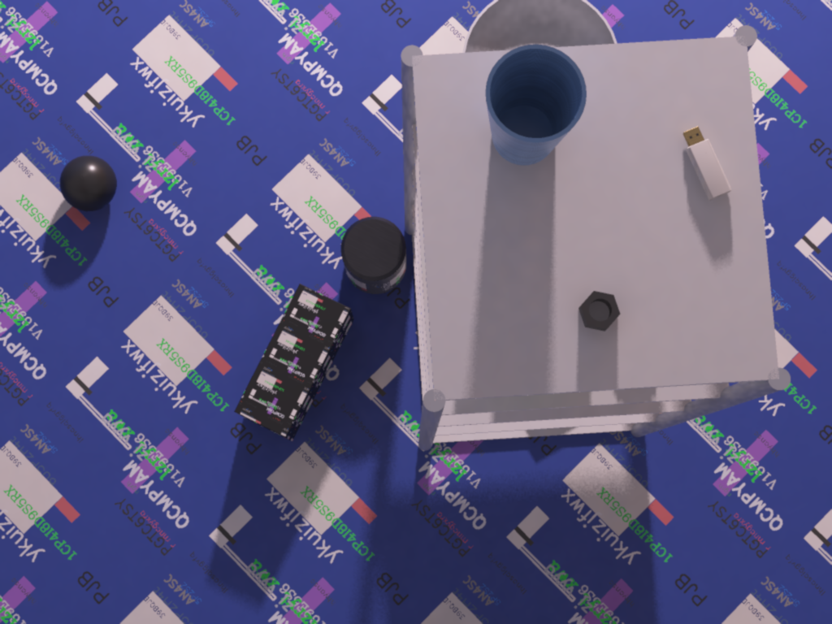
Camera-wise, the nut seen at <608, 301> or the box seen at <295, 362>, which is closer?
nut
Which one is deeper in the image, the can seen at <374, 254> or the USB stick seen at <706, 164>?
can
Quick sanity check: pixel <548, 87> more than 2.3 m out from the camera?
no
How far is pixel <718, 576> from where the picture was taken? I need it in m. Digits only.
1.71
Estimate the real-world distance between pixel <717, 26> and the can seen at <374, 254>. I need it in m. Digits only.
0.53
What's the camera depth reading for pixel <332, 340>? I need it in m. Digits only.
1.65
